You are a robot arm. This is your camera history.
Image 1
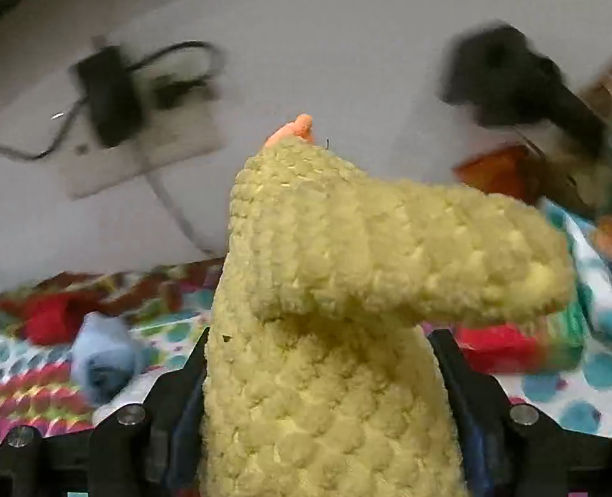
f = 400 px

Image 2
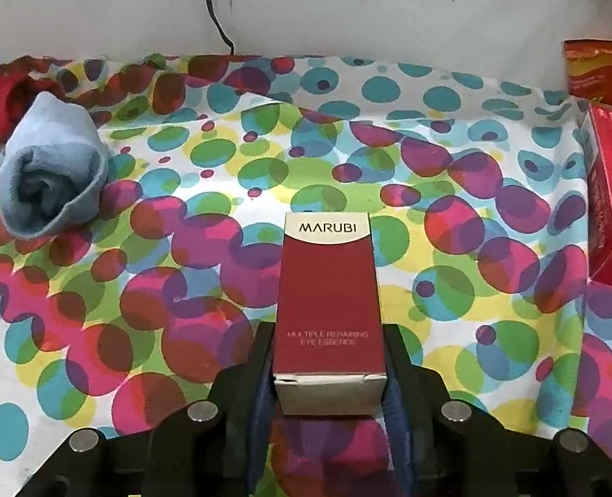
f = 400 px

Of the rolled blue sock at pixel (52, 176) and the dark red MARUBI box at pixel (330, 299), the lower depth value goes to the dark red MARUBI box.
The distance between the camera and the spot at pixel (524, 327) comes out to 0.130 metres.
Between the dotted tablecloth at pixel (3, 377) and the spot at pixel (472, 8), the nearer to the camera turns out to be the dotted tablecloth at pixel (3, 377).
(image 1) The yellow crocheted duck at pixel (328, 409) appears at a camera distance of 0.071 metres.
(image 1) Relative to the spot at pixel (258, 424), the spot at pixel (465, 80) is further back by 0.159 metres.
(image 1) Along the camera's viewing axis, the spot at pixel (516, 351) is 0.189 metres out.
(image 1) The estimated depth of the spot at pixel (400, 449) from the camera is 0.067 metres.
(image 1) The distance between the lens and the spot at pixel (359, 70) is 0.282 metres.
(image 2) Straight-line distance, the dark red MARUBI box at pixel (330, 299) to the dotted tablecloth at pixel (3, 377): 0.142 metres.
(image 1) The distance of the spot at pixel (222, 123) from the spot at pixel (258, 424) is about 0.280 metres.
